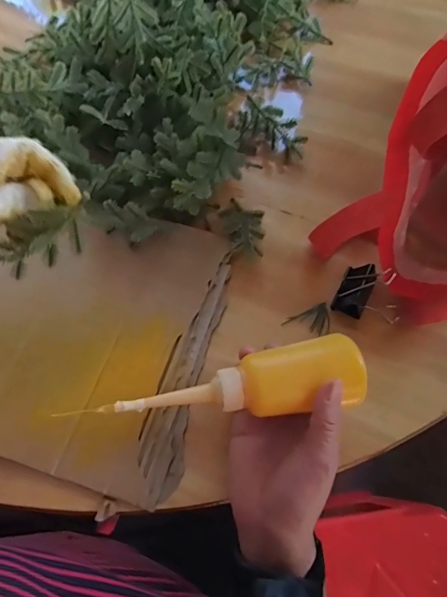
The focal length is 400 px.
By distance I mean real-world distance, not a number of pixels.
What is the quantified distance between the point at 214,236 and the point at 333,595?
0.49 metres

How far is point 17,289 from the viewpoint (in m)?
0.38

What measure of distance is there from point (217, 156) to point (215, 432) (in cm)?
25.9

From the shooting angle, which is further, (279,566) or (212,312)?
(212,312)

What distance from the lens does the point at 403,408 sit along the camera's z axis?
339 mm

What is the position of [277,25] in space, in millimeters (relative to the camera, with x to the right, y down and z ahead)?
(76, -382, 561)

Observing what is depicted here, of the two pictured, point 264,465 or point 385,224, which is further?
point 385,224

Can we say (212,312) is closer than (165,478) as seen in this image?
No

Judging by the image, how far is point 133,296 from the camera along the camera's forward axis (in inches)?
14.95

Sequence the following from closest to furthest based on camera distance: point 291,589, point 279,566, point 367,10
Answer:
point 291,589
point 279,566
point 367,10

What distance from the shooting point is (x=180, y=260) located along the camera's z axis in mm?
397

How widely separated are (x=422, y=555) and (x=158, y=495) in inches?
17.15

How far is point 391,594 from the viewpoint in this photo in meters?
0.51

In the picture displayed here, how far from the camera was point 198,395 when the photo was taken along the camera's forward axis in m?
0.28

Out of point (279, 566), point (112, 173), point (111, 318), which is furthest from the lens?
point (112, 173)

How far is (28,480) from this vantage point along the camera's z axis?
310mm

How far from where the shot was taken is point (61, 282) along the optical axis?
388 mm

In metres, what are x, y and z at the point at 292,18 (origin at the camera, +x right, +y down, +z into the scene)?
(0.098, -0.396, 0.566)

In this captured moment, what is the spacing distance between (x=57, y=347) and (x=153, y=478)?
0.472 feet

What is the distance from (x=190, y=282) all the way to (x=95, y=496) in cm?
19.7

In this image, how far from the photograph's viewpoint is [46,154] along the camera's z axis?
0.918ft

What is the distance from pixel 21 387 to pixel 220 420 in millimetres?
171

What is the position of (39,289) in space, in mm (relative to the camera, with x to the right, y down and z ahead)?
(-177, -8, 385)
